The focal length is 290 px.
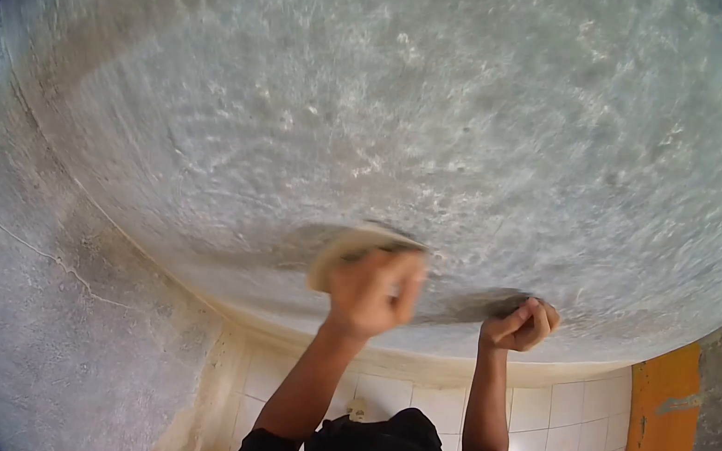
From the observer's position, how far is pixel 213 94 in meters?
0.165

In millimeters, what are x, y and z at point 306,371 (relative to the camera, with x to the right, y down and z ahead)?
(-69, 177, 310)

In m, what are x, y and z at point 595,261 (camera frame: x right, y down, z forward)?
(0.231, 0.036, 0.211)

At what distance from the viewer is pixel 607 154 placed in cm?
12.3

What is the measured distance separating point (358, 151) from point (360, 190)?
4.0 cm

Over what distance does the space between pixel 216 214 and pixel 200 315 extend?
91.5cm

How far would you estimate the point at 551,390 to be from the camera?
4.004ft

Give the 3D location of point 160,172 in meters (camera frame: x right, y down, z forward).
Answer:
(-0.235, -0.061, 0.270)

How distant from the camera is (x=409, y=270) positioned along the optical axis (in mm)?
238

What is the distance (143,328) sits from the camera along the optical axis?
661mm

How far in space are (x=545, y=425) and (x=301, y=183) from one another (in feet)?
6.268

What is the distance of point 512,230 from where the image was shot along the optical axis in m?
0.208

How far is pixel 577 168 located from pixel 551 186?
24mm

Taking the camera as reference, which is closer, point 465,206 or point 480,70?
point 480,70

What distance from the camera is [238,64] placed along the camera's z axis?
0.466 feet

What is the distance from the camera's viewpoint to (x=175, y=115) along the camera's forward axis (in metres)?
0.189

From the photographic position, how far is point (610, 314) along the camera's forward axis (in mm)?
301

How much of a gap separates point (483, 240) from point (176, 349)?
1119 millimetres

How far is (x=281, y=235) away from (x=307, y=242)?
0.105 ft
